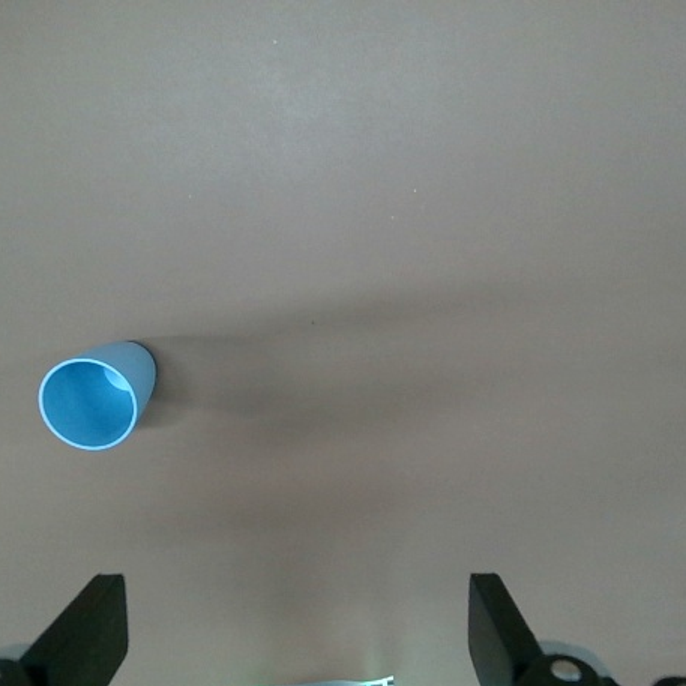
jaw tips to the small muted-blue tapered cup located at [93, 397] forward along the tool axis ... 0.371m.
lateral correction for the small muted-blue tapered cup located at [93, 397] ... 0.214m to the left.
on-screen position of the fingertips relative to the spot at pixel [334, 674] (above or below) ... Above.
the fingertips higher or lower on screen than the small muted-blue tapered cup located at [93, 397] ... Lower.
